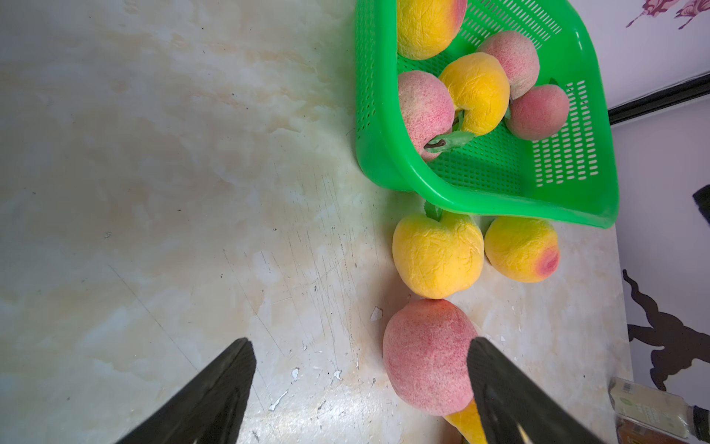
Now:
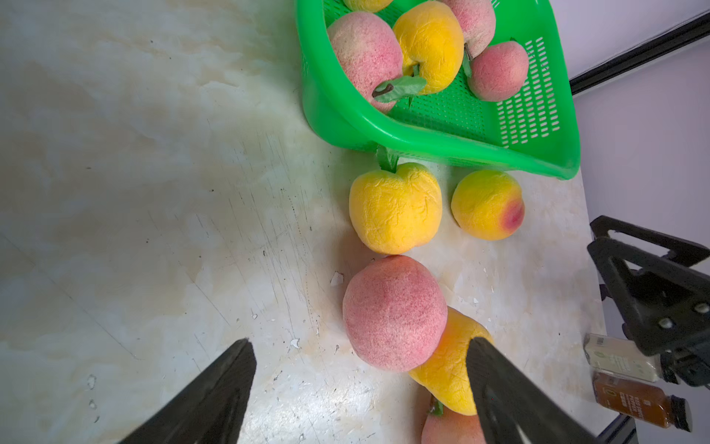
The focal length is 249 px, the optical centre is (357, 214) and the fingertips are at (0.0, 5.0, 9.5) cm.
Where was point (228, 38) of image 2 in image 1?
[294, 87]
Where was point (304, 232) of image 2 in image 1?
[350, 268]
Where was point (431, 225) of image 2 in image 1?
[473, 275]
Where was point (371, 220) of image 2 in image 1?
[418, 267]
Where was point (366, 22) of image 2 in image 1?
[425, 84]
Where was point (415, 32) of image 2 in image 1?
[465, 84]
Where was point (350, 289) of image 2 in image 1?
[392, 328]
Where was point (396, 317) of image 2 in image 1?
[440, 366]
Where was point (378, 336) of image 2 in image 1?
[421, 382]
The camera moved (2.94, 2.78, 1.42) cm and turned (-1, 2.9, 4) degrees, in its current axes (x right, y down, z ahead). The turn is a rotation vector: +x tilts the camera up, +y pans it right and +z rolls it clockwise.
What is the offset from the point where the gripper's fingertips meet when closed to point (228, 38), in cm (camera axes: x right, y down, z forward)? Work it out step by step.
In image 1: (294, 87)
Lens distortion: small
Without the rotation = (294, 87) rotated by (1, -2.9, -4) degrees = (271, 85)
Shift in y = 85 - 38 = 47 px
Pixels from centre = 85 - 214 = -129 px
Depth = (focal length * move down - pixels from centre * move ahead) / shift = (249 * 2.78 - (-129) * 1.42) / 47 = (692.22 - (-183.18)) / 47 = 875.4 / 47 = 18.6 cm
Right of the camera ~ -9.7 cm
Down from the camera ~ -12.3 cm
Offset = (right, down, depth) - fingertips = (-9.7, -12.3, 18.6) - (0.0, 5.0, 9.5) = (-9.7, -17.3, 9.1) cm
Is that point where the fingertips would close? no
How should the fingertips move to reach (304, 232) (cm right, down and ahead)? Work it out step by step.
In image 1: (350, 268)
Lens distortion: small
Without the rotation = (350, 268) rotated by (1, -2.9, -4) degrees = (341, 264)
Shift in x = 341 - 304 = 37 px
Pixels from centre = 341 - 357 = -16 px
Depth = (focal length * move right - pixels from centre * move ahead) / shift = (249 * 2.94 - (-16) * 1.42) / 37 = (732.06 - (-22.72)) / 37 = 754.78 / 37 = 20.4 cm
Right of the camera = (x - centre x) * depth / focal length = (304 - 357) * 20.4 / 249 = -4.3 cm
Down from the camera = (y - centre y) * depth / focal length = (232 - 214) * 20.4 / 249 = 1.5 cm
Offset = (right, down, depth) - fingertips = (-4.3, 1.5, 20.4) - (0.0, 5.0, 9.5) = (-4.3, -3.5, 10.9) cm
Is that point where the fingertips would close? no
